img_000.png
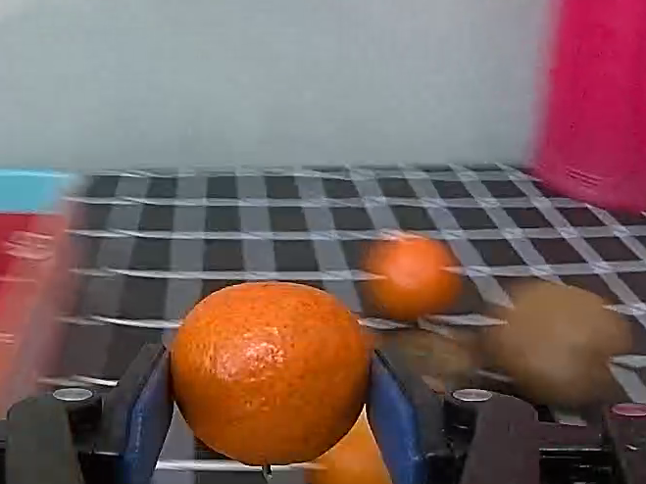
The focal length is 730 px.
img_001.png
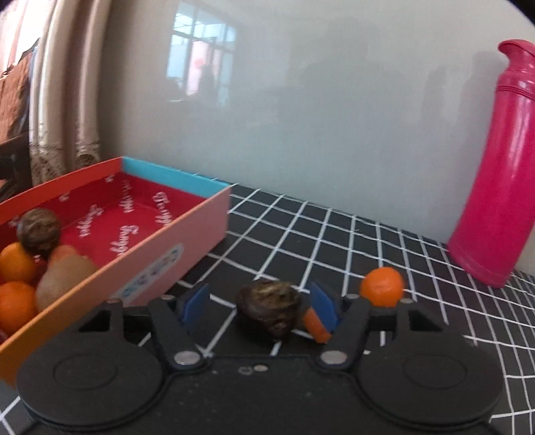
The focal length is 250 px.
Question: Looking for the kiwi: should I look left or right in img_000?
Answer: right

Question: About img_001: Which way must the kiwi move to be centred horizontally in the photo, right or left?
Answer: right

